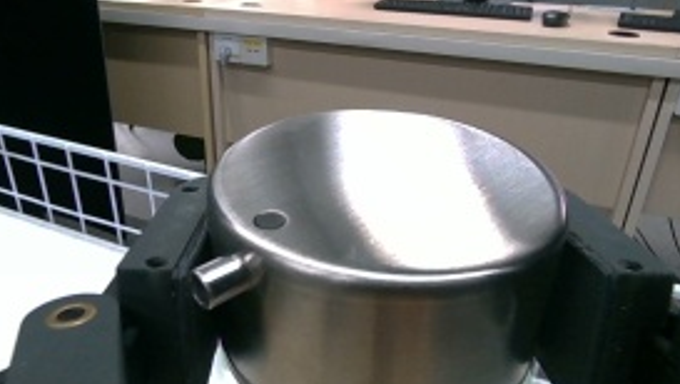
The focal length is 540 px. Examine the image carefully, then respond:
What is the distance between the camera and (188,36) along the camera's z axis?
5.225 feet

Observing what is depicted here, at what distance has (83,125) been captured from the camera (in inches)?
48.71

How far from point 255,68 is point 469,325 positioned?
1.57 m

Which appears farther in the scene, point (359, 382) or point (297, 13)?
point (297, 13)

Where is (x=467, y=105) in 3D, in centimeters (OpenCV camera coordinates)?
(32.3, -22.0, 139.2)

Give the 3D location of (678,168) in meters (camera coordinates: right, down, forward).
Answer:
(0.779, -0.055, 1.275)

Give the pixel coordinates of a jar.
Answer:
(387, 253)

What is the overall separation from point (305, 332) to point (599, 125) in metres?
1.39

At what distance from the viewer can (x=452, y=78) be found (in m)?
1.38

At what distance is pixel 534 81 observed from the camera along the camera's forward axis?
1.31 meters

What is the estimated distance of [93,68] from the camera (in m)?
1.16

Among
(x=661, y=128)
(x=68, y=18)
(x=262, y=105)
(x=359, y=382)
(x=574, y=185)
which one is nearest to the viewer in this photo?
(x=359, y=382)

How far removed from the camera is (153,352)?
0.07m

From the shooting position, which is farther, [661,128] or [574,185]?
[574,185]

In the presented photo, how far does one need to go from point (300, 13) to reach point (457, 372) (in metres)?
1.47

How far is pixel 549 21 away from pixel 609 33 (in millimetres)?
139

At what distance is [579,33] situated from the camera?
4.171 ft

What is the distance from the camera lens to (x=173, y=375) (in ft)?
0.23
